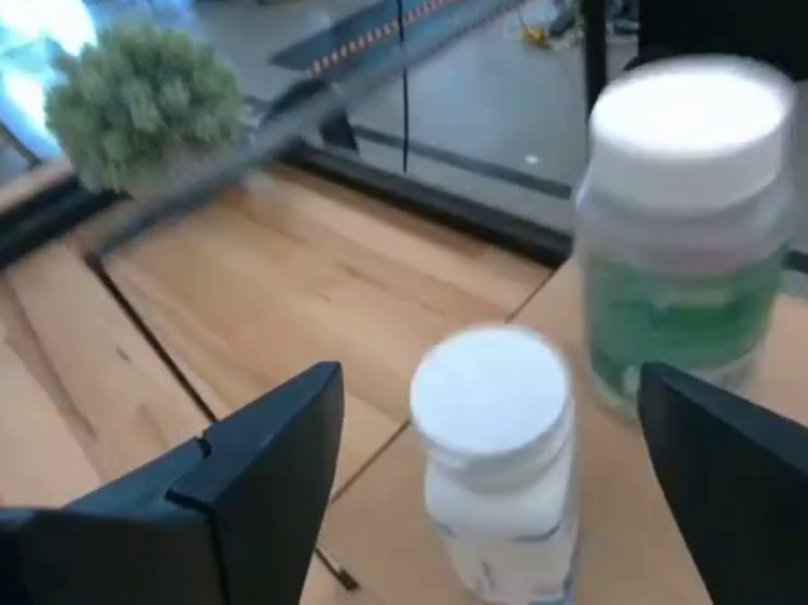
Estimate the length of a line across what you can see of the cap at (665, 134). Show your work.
True span ~ 4.8 cm
Opposite edges: (591, 134), (787, 134)
Span in pixels = 787 - 591 = 196 px
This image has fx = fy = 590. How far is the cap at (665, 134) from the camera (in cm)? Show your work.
Depth = focal length * true span / span in pixels = 590 * 4.8 / 196 = 14.4 cm
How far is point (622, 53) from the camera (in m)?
2.332
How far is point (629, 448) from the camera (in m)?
0.212
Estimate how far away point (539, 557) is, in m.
0.151
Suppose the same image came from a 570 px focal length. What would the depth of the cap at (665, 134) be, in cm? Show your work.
Depth = focal length * true span / span in pixels = 570 * 4.8 / 196 = 14.0 cm
